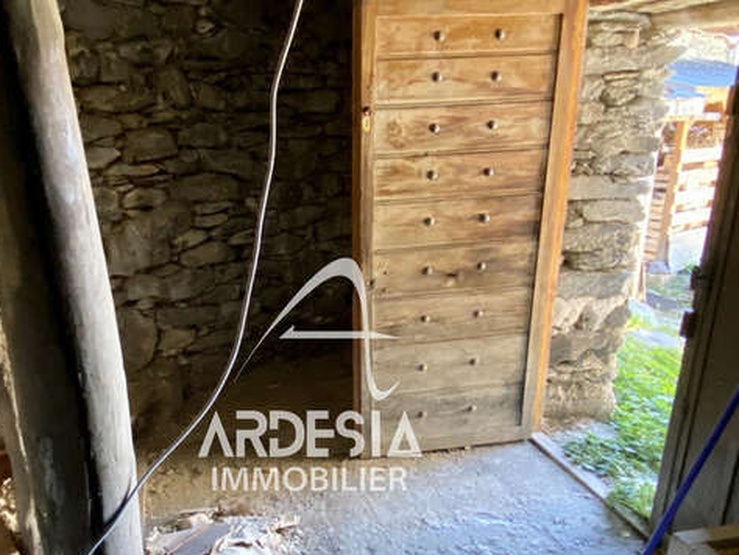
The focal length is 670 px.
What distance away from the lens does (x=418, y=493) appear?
110 inches

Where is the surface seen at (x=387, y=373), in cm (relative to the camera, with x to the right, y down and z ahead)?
(7, 44, 292)

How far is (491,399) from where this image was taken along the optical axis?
310cm

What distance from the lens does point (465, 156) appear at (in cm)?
276

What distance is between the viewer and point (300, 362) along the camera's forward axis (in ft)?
13.1

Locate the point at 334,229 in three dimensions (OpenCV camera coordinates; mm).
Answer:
(-233, -253, 4101)

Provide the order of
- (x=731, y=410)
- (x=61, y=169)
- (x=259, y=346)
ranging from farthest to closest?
(x=259, y=346)
(x=731, y=410)
(x=61, y=169)

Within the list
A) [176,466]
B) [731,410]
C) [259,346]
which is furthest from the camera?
[259,346]

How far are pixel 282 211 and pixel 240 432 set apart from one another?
1309mm

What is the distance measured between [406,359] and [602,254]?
3.48ft

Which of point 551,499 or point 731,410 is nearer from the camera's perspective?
point 731,410

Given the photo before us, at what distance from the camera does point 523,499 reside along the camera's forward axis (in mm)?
2739

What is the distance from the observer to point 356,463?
3011mm

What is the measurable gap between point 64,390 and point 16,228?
36cm

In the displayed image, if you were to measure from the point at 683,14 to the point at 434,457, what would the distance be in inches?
82.0

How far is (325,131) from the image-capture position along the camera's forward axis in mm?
3945

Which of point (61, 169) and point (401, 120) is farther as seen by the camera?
point (401, 120)

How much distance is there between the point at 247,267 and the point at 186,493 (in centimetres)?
143

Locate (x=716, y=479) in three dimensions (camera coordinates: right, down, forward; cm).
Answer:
(110, 67, 218)

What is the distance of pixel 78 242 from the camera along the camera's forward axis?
1.39 m

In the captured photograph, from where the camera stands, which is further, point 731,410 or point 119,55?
point 119,55

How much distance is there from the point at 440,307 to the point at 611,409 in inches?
49.1

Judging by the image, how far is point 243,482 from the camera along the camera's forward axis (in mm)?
2881
